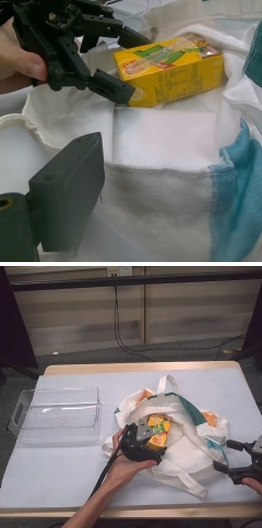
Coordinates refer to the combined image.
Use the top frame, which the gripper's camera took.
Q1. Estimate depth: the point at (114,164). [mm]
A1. In this image, the depth of the point at (114,164) is roughly 94 mm.

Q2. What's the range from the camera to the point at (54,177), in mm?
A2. The point at (54,177) lies at roughly 71 mm from the camera.

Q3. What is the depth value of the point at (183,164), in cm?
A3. In camera coordinates, the point at (183,164) has a depth of 18.3 cm.

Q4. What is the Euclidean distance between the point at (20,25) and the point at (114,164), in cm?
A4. Measured point to point, the point at (20,25) and the point at (114,164) are 19.7 cm apart.

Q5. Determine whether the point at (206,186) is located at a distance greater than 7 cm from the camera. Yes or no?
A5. Yes.

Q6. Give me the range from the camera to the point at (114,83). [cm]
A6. The distance from the camera to the point at (114,83) is 22.5 cm.

